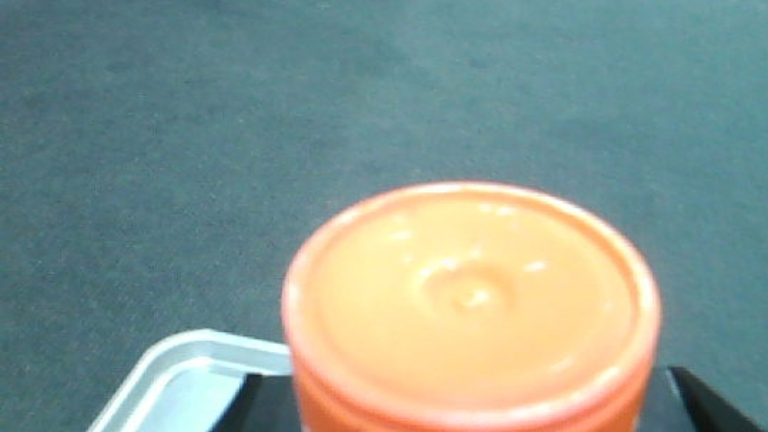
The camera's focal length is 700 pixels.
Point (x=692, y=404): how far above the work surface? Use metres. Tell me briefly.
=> Relative to the work surface, the height of point (x=692, y=404) is 0.119 m.
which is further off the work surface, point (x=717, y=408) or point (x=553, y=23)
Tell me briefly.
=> Of point (x=717, y=408) and point (x=553, y=23), point (x=717, y=408) is higher.
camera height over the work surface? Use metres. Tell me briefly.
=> The lens's height over the work surface is 0.195 m.
